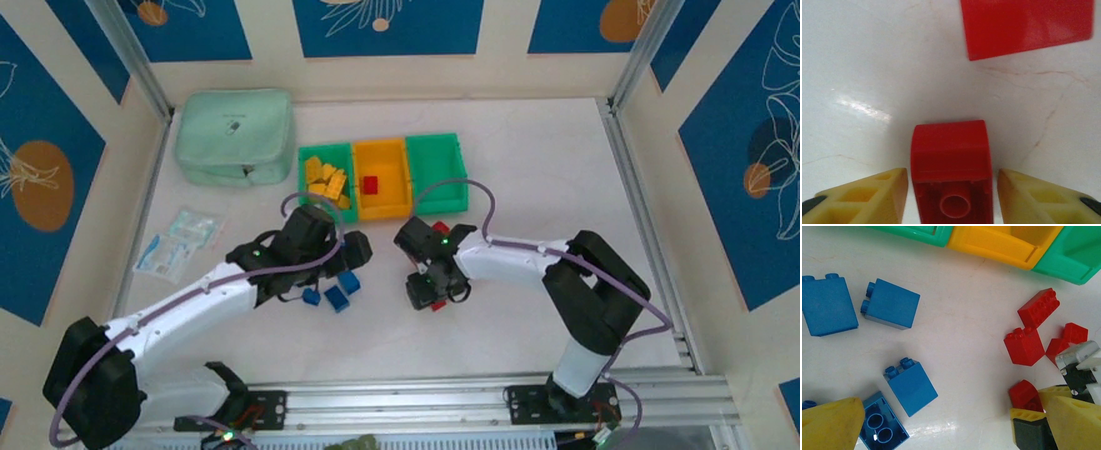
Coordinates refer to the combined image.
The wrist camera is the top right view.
From where this photo was taken, how far away is the spot at pixel (877, 38)? Round it. Say it as you would aloud. eight centimetres
How far away does the red brick @ (951, 159) sit from the point where this was shot? Round it. Say it as you would aloud. seven centimetres
the spot at pixel (895, 46) vs the spot at pixel (1072, 19), which is further away the spot at pixel (895, 46)
Are the camera and the spot at pixel (961, 180) more than 3 centimetres apart? Return a boolean. true
Estimate the distance between the camera and the spot at pixel (952, 10). Round it. Say it as you would aloud. seven centimetres
From where this photo was taken, how far away is the spot at pixel (935, 71)? Round it. Say it as you would aloud. eight centimetres
